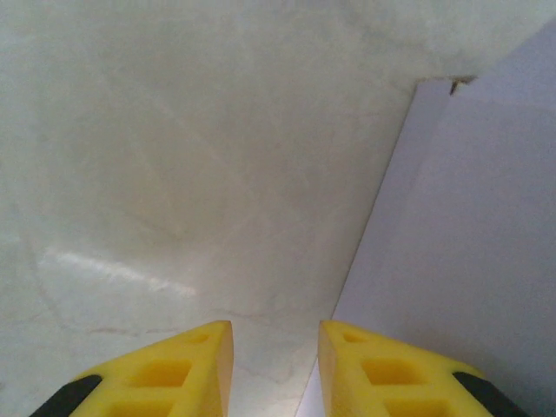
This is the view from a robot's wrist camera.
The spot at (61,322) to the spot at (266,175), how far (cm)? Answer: Approximately 7.9 cm
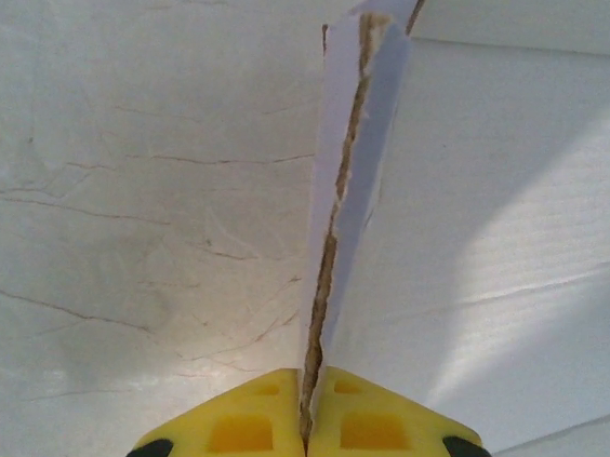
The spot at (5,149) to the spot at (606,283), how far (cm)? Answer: Approximately 18.3 cm
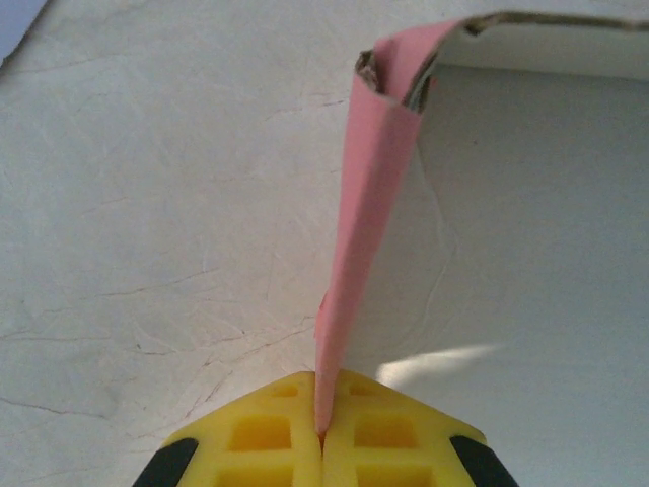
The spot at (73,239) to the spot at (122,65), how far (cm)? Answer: Approximately 7.0 cm
